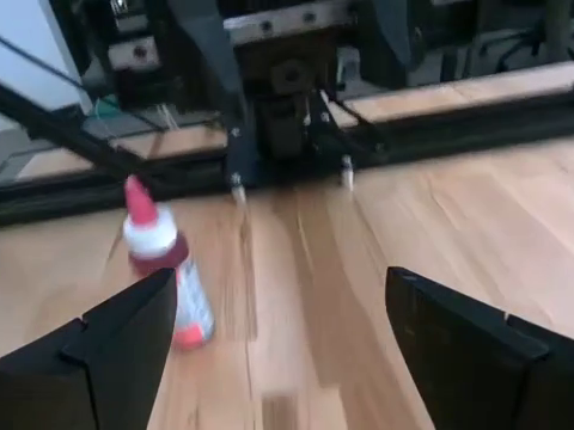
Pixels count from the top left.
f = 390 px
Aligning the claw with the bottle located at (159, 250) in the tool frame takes 6.0 cm to the left and 3.5 cm down.
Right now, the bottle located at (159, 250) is 11.6 cm from the gripper tips.
